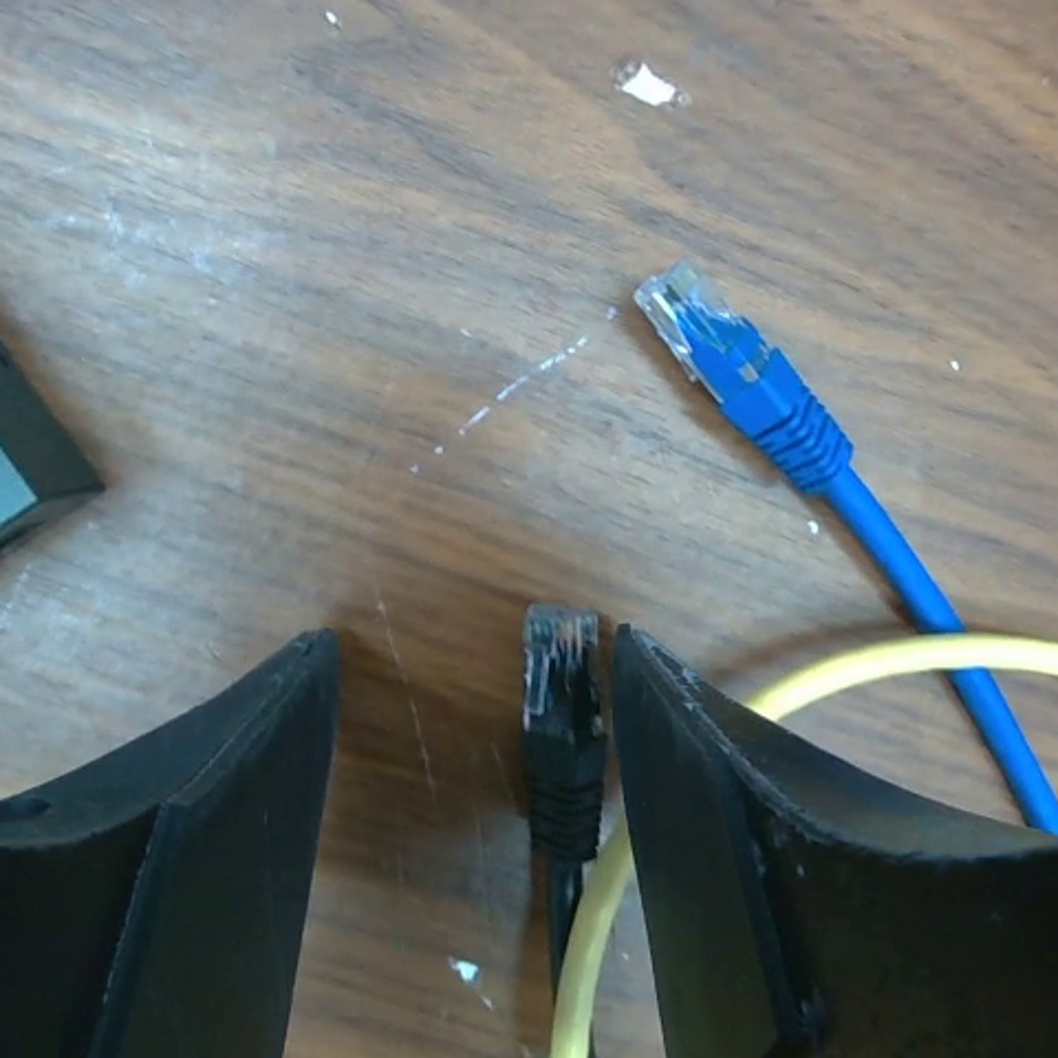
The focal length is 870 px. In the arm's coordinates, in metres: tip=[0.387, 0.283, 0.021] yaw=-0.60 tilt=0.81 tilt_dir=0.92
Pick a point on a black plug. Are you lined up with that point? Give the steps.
Black plug: at (565, 691)
Spot straight below the gripper: (469, 642)
Offset right in the image ≈ 0.016 m
Offset up in the image ≈ -0.006 m
Image right, in the arm's axes = (cos(yaw), sin(yaw)) = (cos(-0.60), sin(-0.60)) = (0.825, -0.565)
Image up, in the arm's axes = (-sin(yaw), cos(yaw)) = (0.565, 0.825)
Move = offset right × image right + offset up × image up = 0.016 × (0.825, -0.565) + (-0.006) × (0.565, 0.825) = (0.010, -0.014) m
Goal = tip + move = (0.387, 0.283) + (0.010, -0.014) = (0.397, 0.269) m
Length of the move = √(0.010² + (-0.014)²) = 0.017 m
Lined up (within 0.02 m)? 0.017 < 0.02, so yes
